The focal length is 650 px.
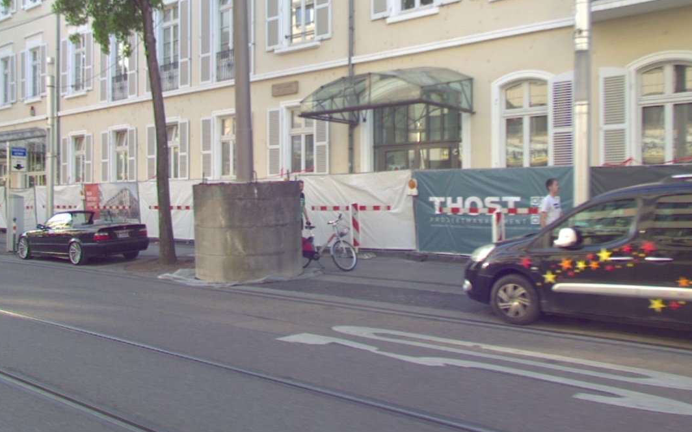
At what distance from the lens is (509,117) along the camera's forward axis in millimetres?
14248

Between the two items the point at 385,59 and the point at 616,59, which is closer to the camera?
the point at 616,59

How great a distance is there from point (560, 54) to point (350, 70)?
5244mm

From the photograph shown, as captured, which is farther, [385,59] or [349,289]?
[385,59]

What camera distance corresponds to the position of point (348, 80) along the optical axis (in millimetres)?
16626

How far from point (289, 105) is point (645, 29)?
8989 millimetres

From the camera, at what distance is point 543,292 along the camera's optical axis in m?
8.21

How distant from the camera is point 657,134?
12.6 metres

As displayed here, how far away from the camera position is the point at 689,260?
707 centimetres

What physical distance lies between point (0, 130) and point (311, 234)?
22.0m

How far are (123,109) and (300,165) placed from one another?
879 cm

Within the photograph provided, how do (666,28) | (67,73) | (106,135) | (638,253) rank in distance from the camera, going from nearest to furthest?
(638,253) → (666,28) → (106,135) → (67,73)

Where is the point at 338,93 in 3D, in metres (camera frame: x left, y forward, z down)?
(0.19, 14.99, -2.77)

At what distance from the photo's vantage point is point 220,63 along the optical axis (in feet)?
64.9

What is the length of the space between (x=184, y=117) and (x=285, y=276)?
403 inches

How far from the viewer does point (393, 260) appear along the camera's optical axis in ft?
49.1

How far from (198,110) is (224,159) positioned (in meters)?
1.82

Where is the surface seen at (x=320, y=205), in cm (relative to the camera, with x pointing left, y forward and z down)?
(67, 1632, -26)

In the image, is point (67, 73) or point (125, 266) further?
point (67, 73)

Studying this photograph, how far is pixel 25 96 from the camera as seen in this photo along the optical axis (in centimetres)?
2728

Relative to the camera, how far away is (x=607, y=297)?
7.47 m

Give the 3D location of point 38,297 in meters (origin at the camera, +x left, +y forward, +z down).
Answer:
(4.90, 10.02, 1.27)

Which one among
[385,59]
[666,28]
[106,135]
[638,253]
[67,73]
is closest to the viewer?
[638,253]
